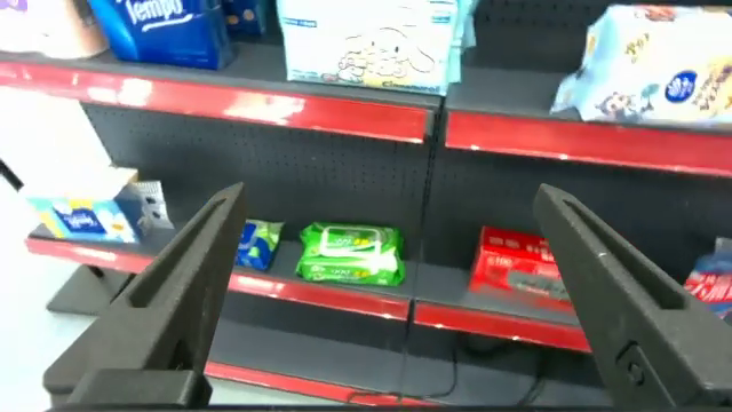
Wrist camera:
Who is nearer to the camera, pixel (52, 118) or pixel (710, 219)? I'd say pixel (710, 219).
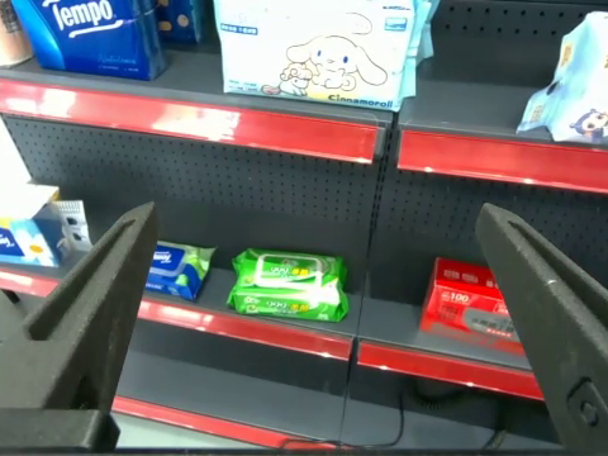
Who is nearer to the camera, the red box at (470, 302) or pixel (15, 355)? I'd say pixel (15, 355).
